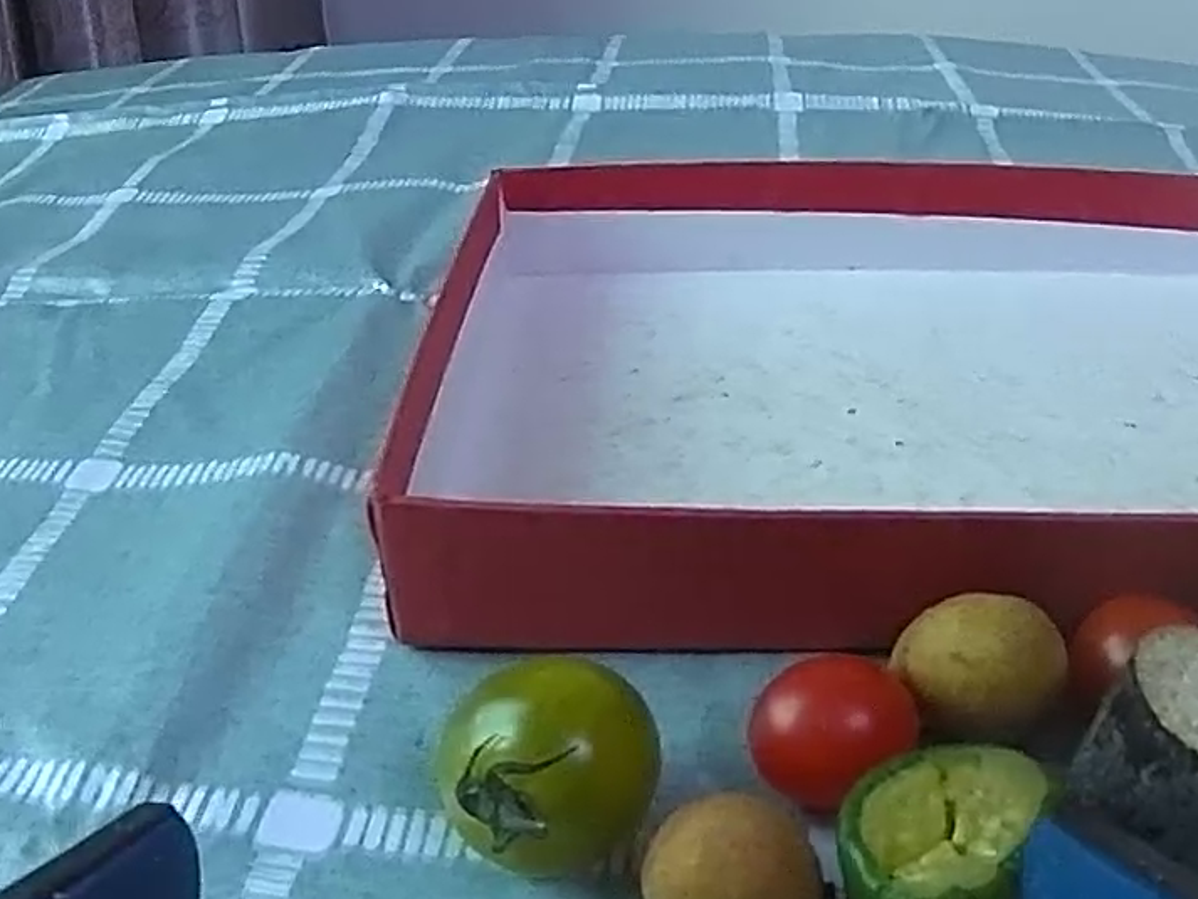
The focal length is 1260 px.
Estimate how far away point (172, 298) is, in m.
0.399
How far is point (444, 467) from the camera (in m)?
0.298
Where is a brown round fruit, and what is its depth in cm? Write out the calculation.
Pixel: (733, 877)
Edge pixels: (638, 887), (821, 875)
Span in pixels = sqrt((821 - 638)**2 + (887 - 875)**2) = 183 px
True span ~ 2.6 cm
Distance = focal length * true span / span in pixels = 1260 * 2.6 / 183 = 17.9 cm
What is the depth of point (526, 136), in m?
0.525
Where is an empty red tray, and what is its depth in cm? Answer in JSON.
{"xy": [1050, 600], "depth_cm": 22.5}
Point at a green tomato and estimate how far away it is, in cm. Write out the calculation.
Pixel: (551, 760)
Edge pixels: (500, 865), (594, 664)
Span in pixels = sqrt((594 - 500)**2 + (865 - 664)**2) = 222 px
True span ~ 3.4 cm
Distance = focal length * true span / span in pixels = 1260 * 3.4 / 222 = 19.3 cm
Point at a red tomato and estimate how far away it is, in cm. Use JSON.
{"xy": [832, 728], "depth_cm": 19.8}
